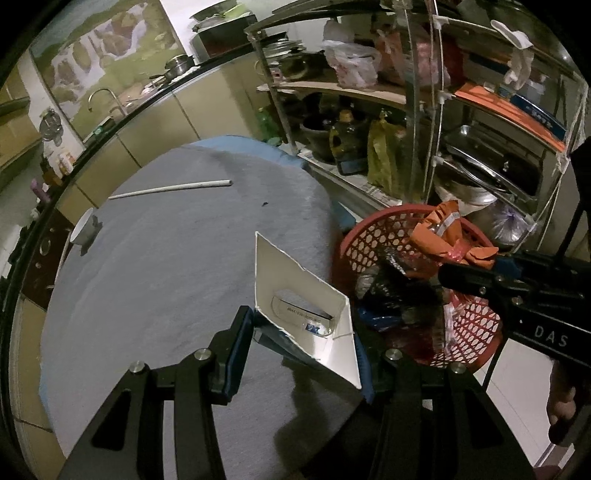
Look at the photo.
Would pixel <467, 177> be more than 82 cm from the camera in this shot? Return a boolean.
false
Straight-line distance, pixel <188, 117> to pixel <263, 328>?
148.5 cm
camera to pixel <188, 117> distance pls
111.4 cm
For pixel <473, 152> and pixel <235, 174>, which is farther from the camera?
pixel <473, 152>
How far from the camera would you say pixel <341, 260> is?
27.5 cm
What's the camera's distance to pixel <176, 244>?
30.0 cm
